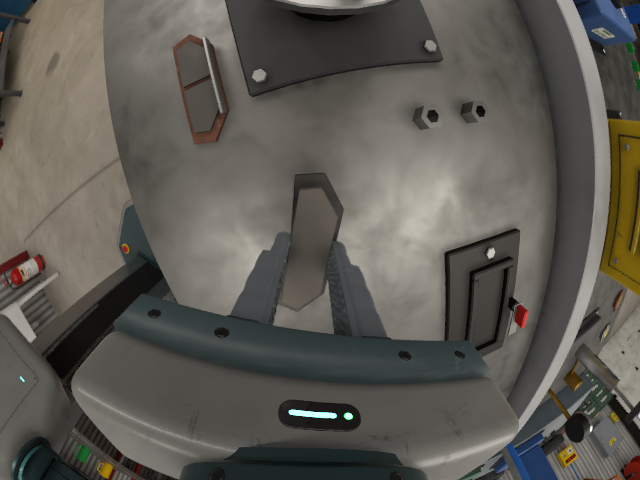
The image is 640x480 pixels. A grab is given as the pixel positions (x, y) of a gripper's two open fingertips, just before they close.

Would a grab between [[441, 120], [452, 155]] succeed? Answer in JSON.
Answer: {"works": false, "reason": "misses"}

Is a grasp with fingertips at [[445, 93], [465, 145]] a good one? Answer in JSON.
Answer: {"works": false, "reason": "slips"}

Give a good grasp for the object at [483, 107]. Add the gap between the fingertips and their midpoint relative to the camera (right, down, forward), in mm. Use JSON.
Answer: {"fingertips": [[465, 93], [476, 132]], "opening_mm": 44, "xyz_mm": [162, -136, 204]}

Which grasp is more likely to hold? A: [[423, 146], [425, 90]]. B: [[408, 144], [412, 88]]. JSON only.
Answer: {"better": "A", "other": "slips"}

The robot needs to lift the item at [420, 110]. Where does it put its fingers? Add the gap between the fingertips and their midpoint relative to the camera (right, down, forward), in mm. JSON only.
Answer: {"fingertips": [[417, 97], [432, 139]], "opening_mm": 46, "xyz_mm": [104, -120, 208]}

